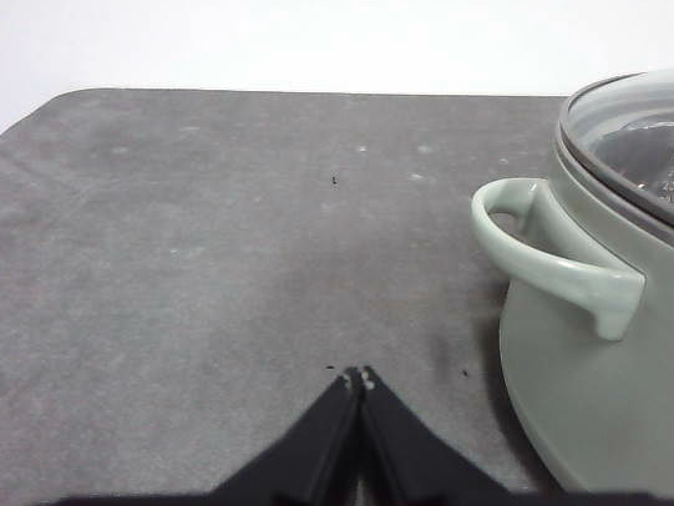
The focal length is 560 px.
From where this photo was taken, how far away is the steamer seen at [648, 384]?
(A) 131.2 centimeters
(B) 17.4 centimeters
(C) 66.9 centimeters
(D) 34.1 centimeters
(B)
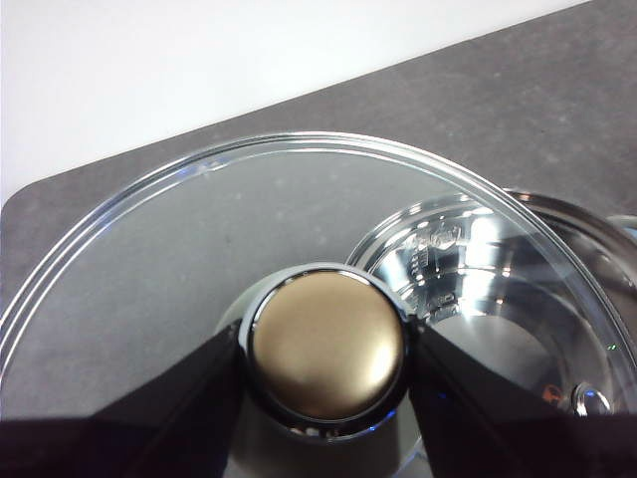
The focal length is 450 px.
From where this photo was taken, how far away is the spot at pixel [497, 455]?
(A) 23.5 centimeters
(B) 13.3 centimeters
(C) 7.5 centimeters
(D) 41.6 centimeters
(C)
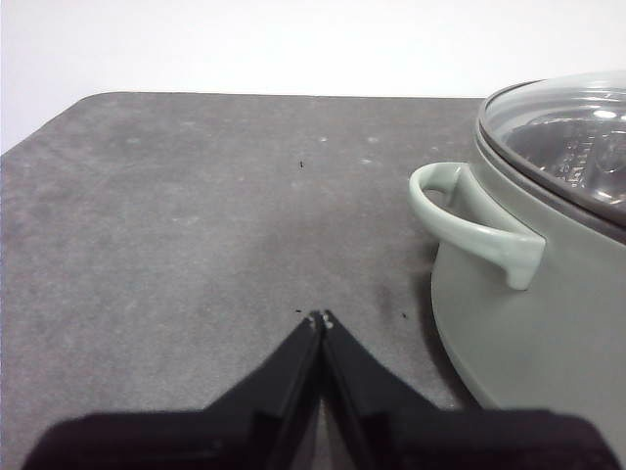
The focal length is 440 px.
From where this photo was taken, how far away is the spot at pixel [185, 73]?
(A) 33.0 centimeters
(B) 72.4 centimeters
(B)
